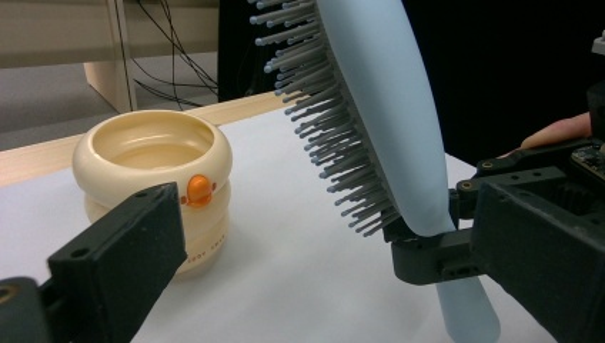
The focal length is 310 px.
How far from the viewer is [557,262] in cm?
6.2

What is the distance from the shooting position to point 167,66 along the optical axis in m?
2.21

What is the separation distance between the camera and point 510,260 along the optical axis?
7.4 centimetres

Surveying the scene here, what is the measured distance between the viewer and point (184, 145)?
264 millimetres

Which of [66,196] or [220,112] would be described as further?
[220,112]

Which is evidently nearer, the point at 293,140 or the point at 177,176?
the point at 177,176

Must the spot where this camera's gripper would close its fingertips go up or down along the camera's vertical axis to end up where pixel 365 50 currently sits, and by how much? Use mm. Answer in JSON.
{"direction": "up", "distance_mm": 45}

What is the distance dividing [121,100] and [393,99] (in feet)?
6.03

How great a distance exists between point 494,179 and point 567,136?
45 millimetres

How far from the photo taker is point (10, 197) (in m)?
0.27

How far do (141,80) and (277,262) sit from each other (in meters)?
2.13

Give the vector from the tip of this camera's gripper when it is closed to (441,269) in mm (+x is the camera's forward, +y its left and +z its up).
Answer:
(21, -51, -35)

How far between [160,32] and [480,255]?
5.853 ft

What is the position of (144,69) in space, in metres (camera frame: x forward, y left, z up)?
(2.123, 1.087, 0.709)

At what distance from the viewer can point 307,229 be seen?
310 millimetres

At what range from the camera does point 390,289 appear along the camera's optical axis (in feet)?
0.88

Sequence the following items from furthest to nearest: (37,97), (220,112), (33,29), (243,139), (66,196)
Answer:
(37,97), (33,29), (220,112), (243,139), (66,196)

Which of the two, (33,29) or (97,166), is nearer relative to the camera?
(97,166)

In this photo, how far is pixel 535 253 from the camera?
0.220ft

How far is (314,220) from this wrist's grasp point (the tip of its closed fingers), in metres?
0.21

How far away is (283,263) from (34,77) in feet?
7.61

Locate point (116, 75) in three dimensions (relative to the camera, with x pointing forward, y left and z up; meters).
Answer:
(1.542, 0.934, 0.487)

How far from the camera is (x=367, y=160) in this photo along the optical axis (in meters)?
0.12

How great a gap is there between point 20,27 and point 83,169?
4.806 feet

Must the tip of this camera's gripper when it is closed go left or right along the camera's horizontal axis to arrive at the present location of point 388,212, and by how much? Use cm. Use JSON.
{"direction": "right", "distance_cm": 2.9}

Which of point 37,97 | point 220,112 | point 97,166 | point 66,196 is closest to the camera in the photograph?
point 97,166

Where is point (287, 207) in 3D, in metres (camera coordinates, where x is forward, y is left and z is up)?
(0.330, 0.016, -0.038)
